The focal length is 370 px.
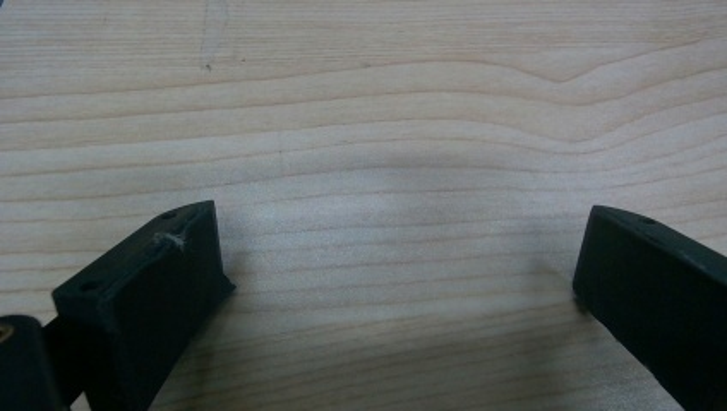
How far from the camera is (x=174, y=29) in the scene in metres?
0.136

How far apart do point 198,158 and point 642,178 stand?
134 mm

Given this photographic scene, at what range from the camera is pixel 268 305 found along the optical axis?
9.5 cm

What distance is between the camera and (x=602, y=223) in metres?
0.076

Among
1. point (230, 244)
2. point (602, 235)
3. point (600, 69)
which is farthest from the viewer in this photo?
point (600, 69)

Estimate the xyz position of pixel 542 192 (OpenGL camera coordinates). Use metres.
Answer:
(0.052, 0.004, -0.108)

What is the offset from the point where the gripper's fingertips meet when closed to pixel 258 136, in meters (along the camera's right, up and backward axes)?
(-0.043, 0.029, -0.003)

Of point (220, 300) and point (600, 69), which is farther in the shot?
point (600, 69)

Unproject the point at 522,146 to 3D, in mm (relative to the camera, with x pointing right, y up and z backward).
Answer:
(49, 18, -115)

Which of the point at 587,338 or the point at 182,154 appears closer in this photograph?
the point at 587,338

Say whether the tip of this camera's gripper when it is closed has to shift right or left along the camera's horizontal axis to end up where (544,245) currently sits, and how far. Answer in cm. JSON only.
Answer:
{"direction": "right", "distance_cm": 4.0}

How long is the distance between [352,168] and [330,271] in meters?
0.032

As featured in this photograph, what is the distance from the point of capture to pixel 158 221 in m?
0.076

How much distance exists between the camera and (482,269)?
0.323 feet

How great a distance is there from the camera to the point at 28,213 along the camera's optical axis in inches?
4.12

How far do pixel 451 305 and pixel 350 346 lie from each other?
0.027 metres

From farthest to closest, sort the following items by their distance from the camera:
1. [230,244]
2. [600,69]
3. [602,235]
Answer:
[600,69] > [230,244] > [602,235]

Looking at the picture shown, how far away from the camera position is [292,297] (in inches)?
3.76

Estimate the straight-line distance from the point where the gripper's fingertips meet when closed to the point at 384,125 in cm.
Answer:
3.3

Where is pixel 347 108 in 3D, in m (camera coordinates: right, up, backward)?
(-0.005, 0.032, -0.121)

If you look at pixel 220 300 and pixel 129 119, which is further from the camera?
pixel 129 119

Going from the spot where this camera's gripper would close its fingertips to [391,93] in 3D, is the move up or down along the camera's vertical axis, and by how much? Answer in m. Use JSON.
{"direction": "up", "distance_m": 0.045}

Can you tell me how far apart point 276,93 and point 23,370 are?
97 mm

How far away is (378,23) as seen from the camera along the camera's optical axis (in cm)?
13.8

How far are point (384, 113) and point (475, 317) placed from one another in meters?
0.067

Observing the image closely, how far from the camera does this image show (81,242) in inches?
3.98
